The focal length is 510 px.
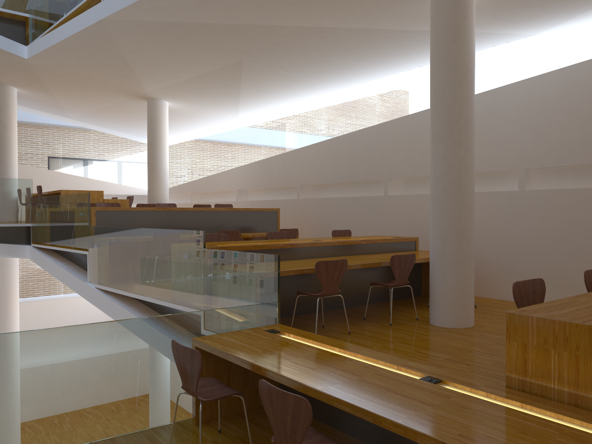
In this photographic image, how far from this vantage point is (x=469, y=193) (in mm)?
4933

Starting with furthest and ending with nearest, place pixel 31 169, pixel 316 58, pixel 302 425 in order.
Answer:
1. pixel 31 169
2. pixel 316 58
3. pixel 302 425

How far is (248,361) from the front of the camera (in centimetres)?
303

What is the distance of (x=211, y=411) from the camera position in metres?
3.65

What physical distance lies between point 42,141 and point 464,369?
12719 mm

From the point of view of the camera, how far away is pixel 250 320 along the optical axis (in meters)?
3.94

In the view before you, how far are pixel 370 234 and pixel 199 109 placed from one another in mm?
5012

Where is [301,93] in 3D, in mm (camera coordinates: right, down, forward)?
(98, -2306, 9192)

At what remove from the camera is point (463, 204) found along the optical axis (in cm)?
490

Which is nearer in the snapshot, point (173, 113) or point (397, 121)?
point (397, 121)

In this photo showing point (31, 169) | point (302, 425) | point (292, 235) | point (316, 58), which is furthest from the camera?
point (31, 169)

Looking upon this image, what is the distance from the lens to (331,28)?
20.6ft

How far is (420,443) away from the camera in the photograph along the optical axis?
6.71 feet

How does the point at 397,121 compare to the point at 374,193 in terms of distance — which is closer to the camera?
the point at 397,121

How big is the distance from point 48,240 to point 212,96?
3.96 m

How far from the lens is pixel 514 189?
260 inches

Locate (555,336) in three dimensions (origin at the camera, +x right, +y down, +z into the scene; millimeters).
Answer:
(1212, 535, 2391)

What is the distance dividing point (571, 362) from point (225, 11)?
16.8ft

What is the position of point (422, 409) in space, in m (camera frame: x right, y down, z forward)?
(0.56, 0.83, 2.28)

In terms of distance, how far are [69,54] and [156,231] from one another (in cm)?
433

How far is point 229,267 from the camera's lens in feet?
15.0

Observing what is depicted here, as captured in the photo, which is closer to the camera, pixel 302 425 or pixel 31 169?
pixel 302 425

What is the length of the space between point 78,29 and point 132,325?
17.0 ft
